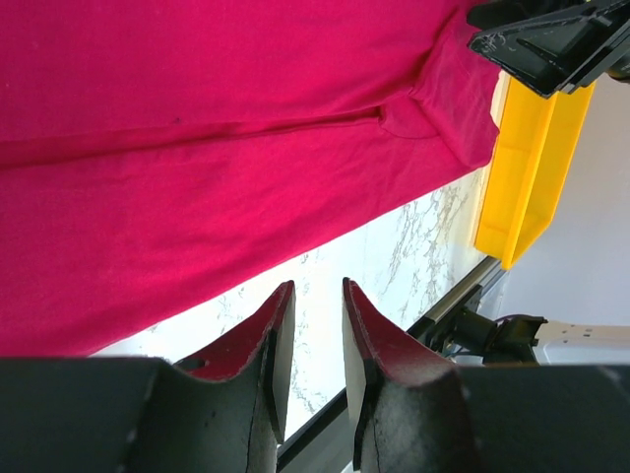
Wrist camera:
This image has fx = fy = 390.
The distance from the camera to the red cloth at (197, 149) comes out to 201 mm.
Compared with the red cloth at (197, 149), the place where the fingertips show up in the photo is lower.
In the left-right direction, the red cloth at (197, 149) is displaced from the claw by 62 mm to the left.
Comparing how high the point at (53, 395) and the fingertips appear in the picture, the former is lower.
